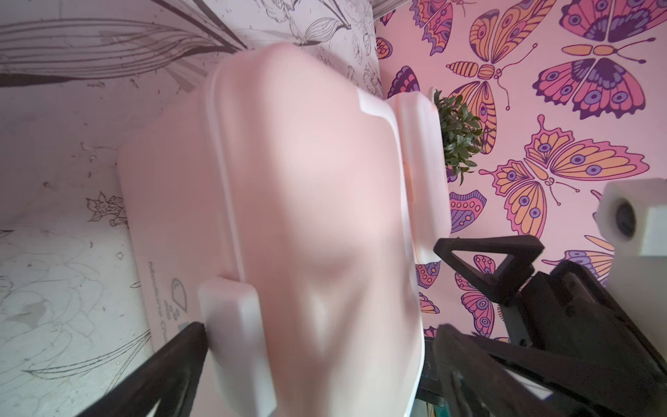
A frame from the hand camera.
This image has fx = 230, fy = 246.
how far is the beige-pink plastic case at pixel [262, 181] in front of gripper along the direction its pointing
Answer in mm. Roughly is fine. Don't use digits.
twelve millimetres

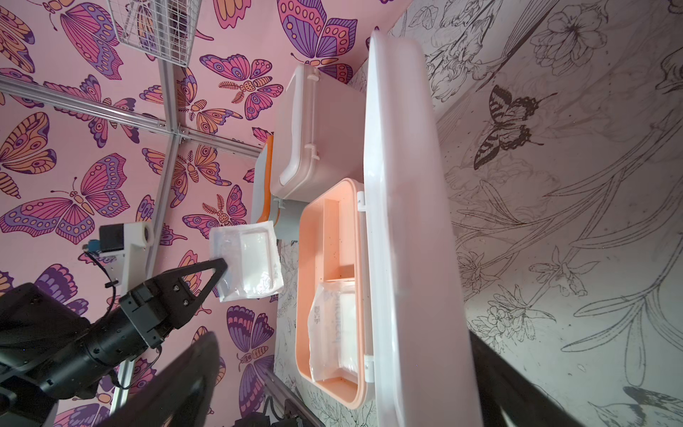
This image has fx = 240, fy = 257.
how far is the white lid at pixel [295, 148] in front of gripper along the direction its pointing
Answer in mm. Roughly is fine. Don't use digits.
three hundred thirty-one millimetres

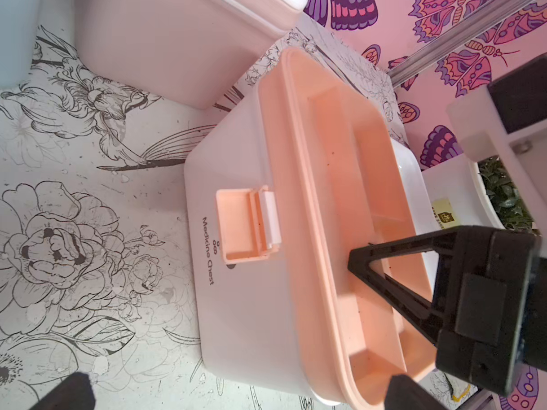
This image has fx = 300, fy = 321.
how far is the peach latch in front of gripper along the direction its pointing
Answer in mm. Roughly is fine. Don't use digits.
ninety-seven millimetres

